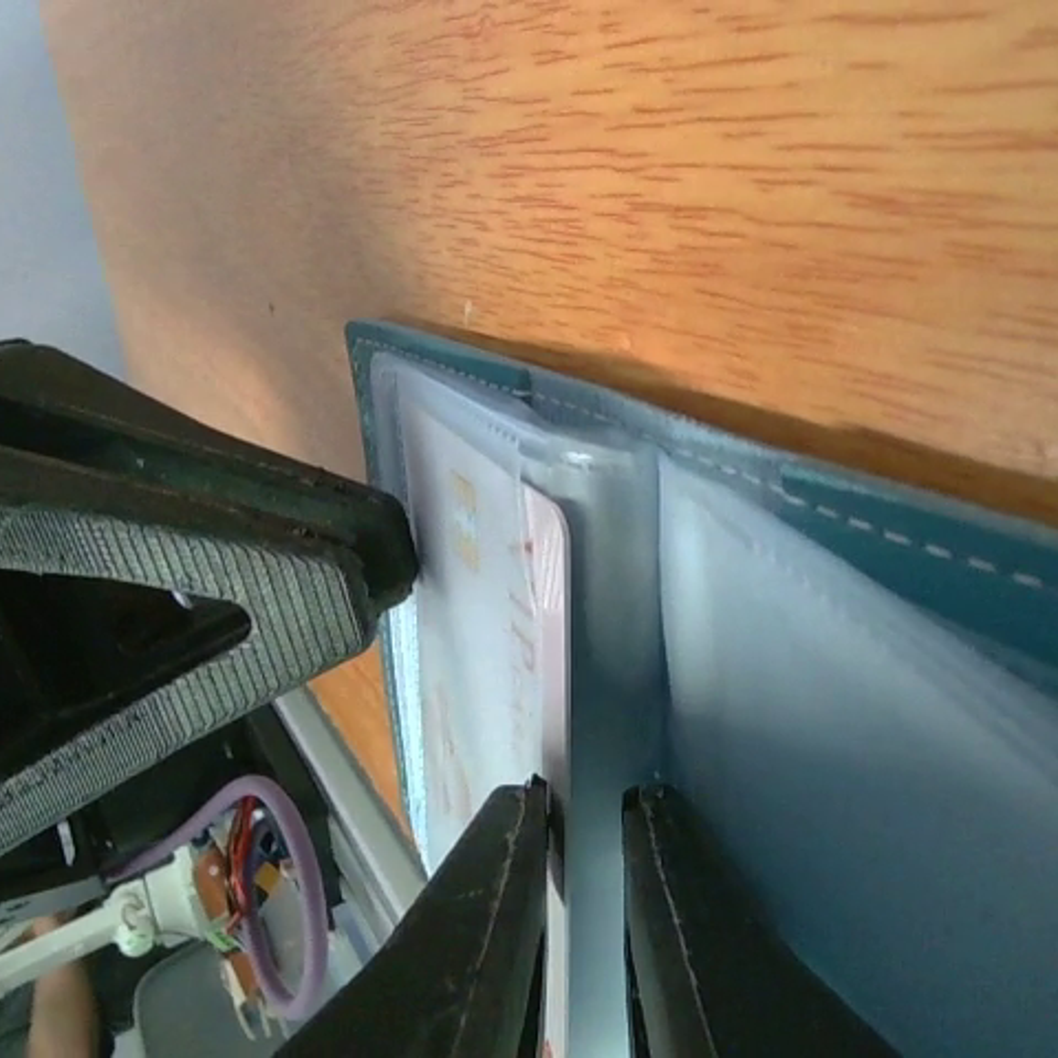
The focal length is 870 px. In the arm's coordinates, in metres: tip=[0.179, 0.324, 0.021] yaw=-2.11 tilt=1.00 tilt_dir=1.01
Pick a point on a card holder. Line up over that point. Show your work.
Card holder: at (979, 739)
Spot straight below the gripper: (585, 829)
Offset right in the image ≈ 0.036 m
Offset up in the image ≈ 0.034 m
Image right, in the arm's axes = (cos(yaw), sin(yaw)) = (cos(-2.11), sin(-2.11)) = (-0.513, -0.858)
Image up, in the arm's axes = (-sin(yaw), cos(yaw)) = (0.858, -0.513)
Move = offset right * image right + offset up * image up = 0.036 * (-0.513, -0.858) + 0.034 * (0.858, -0.513) = (0.011, -0.048) m
New position = tip + move = (0.179, 0.324) + (0.011, -0.048) = (0.190, 0.276) m
Distance to move = sqrt(0.011^2 + (-0.048)^2) = 0.049 m
Already lined up (within 0.02 m)? 0.049 >= 0.02, so no
